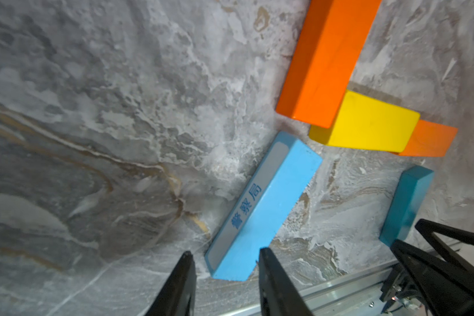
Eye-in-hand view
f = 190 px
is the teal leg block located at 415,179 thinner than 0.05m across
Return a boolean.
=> True
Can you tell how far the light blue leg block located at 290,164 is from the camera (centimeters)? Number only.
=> 10.2
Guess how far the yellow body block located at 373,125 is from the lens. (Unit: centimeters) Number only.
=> 12.0
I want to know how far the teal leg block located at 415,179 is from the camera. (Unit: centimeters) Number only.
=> 18.7
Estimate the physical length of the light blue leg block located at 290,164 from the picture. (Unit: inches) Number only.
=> 3.3
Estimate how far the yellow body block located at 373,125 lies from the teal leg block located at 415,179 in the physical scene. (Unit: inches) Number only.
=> 4.8
